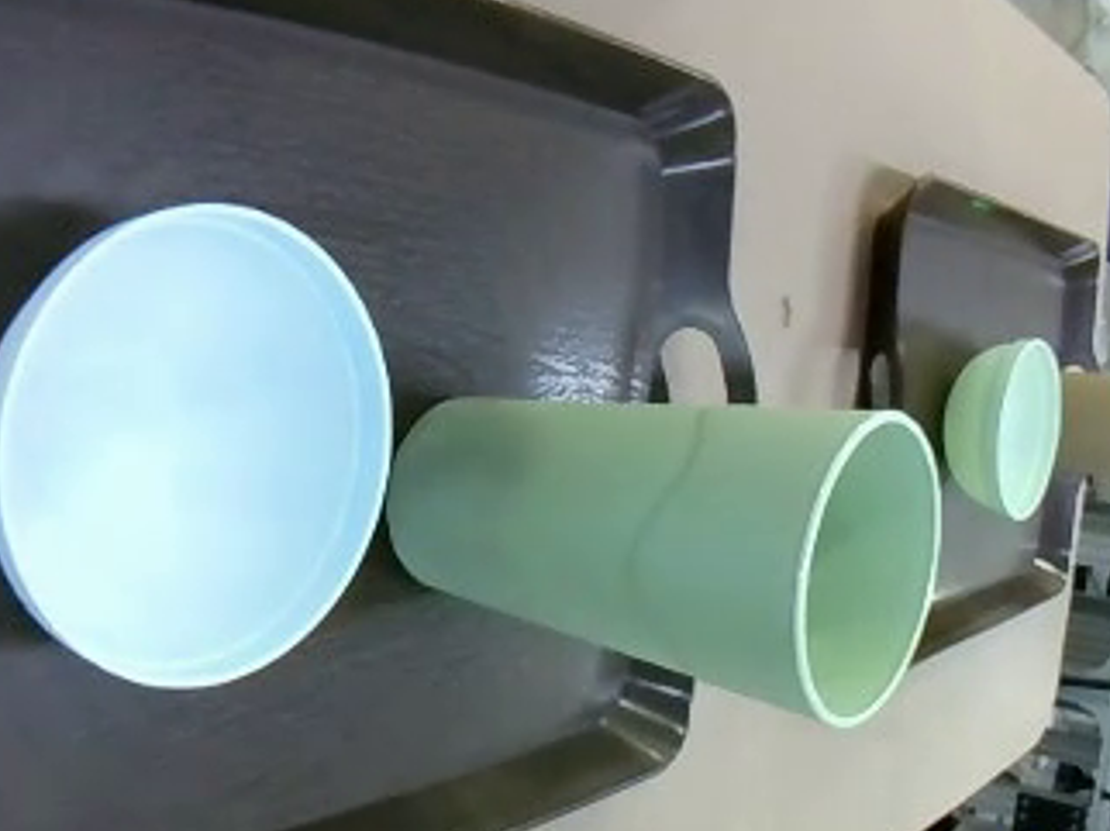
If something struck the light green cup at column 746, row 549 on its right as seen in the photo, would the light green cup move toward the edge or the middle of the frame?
the middle

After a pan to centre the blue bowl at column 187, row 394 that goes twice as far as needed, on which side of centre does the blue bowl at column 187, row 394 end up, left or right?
right

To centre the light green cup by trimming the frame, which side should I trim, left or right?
left

